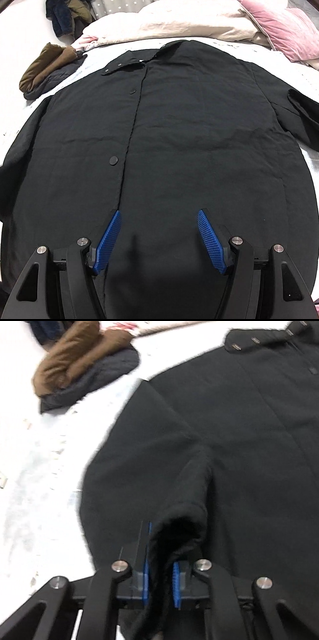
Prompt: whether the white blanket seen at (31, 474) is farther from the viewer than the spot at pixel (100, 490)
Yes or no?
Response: yes

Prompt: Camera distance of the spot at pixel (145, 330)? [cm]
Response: about 62.5 centimetres

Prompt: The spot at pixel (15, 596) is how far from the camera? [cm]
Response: about 21.0 centimetres

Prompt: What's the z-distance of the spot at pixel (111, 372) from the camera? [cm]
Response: about 43.9 centimetres

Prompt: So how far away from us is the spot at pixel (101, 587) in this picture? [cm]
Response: about 6.5 centimetres

